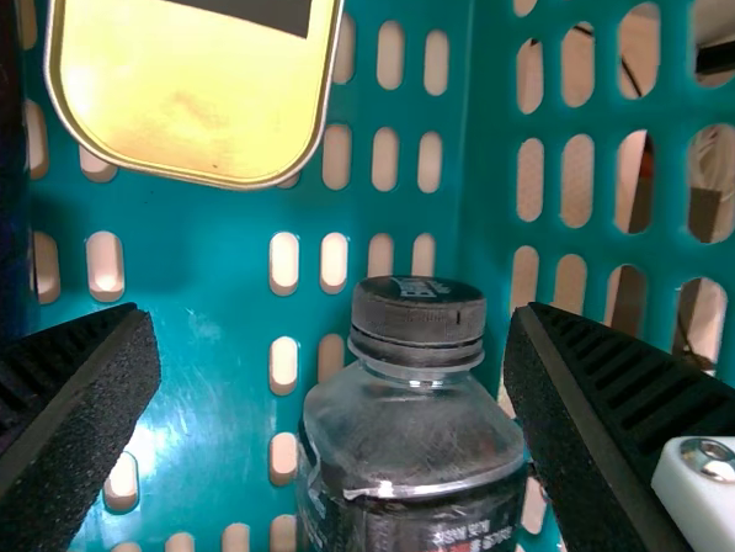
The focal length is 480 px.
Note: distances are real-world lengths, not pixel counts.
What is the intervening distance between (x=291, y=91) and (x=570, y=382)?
0.081m

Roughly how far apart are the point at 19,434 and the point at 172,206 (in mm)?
84

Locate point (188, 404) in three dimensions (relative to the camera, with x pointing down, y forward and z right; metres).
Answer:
(0.042, 0.157, -0.059)

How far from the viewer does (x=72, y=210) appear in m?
0.134

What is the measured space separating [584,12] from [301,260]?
0.109 m

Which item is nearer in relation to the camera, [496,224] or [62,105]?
[62,105]

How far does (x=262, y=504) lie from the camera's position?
0.174 metres

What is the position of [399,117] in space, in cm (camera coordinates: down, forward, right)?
(-5.4, 16.4, 1.1)

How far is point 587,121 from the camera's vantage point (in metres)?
0.128

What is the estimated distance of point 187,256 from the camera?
0.148 metres

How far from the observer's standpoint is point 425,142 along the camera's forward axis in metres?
0.169

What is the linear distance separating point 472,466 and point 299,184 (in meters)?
0.099

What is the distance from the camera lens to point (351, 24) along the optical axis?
0.152 m

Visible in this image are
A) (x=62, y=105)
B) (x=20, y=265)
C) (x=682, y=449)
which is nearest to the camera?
(x=682, y=449)

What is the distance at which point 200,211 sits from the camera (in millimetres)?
147

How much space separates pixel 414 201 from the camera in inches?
6.77

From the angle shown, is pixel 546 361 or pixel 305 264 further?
pixel 305 264

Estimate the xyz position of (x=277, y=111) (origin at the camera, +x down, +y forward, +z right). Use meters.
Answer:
(-0.035, 0.102, -0.019)

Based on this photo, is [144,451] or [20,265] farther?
[144,451]

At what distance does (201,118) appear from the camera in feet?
0.320

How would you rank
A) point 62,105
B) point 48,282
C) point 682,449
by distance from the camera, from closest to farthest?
point 682,449 < point 62,105 < point 48,282

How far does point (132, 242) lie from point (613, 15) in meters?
0.145

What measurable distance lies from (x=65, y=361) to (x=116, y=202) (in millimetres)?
61
